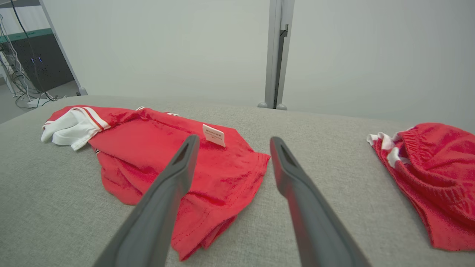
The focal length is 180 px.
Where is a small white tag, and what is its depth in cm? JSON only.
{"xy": [215, 135], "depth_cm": 19.6}
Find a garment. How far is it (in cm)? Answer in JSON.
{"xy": [426, 156], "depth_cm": 20.0}
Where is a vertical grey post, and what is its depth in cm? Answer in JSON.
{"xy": [271, 46], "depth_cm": 57.5}
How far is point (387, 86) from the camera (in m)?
0.53
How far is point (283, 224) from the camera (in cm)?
16.9
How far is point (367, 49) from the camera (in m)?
0.50
